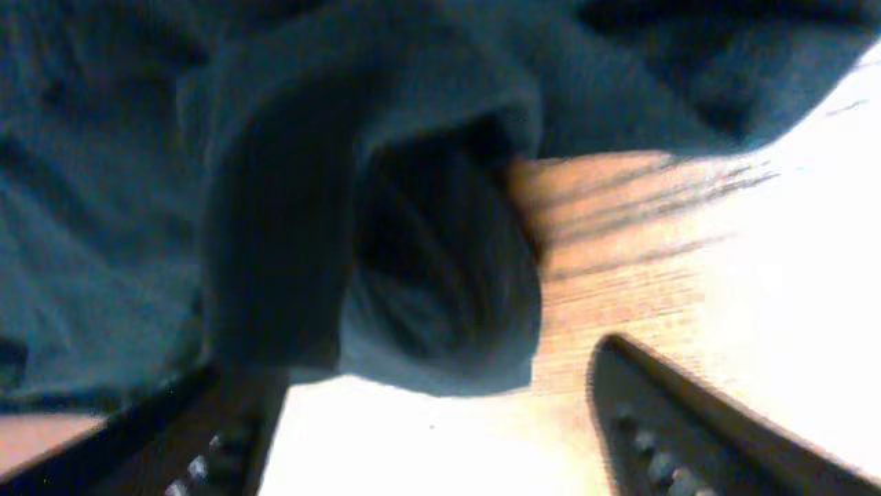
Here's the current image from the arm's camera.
**Question:** To get my fingers lined up with the grey-blue garment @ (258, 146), which way and how far do I move sideways in centimeters? A rough figure will do. Write numbers in words.
**Answer:** Left four centimetres

**Question:** how far forward must the claw go to be level with the grey-blue garment
Use centimeters. A rough figure will do. Write numbers in words.
**Answer:** Three centimetres

